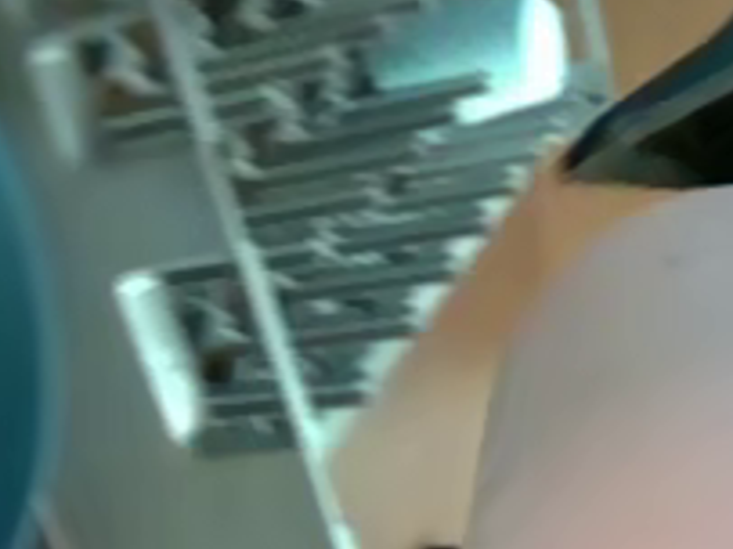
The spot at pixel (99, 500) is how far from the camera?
38.2 centimeters
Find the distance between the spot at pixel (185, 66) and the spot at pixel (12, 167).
5.5 centimeters
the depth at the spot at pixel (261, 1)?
52.7 centimeters
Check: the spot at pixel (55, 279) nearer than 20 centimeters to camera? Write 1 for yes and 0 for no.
0
